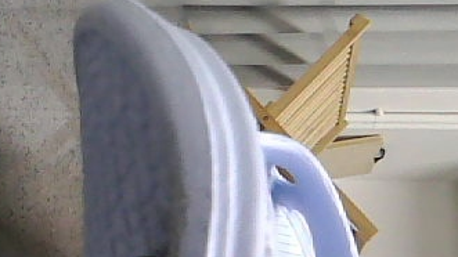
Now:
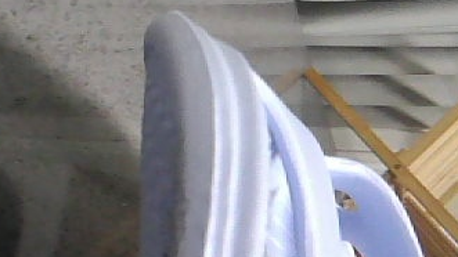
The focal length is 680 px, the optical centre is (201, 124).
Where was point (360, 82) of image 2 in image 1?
[235, 41]
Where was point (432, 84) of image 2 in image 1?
[301, 43]
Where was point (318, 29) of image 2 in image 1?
out of view
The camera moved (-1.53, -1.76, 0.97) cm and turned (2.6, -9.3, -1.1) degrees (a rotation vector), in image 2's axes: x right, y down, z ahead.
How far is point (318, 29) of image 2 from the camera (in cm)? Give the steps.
In image 1: out of view, so can't triangulate
Estimated depth ≈ 96.6 cm
